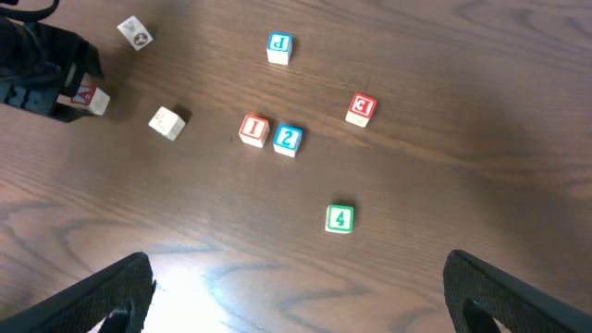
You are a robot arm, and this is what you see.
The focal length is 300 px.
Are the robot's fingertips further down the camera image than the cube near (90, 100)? yes
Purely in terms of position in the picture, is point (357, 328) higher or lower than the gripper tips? lower
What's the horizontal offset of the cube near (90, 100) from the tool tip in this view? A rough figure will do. left 278mm
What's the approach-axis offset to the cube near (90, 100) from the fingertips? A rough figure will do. ~330mm
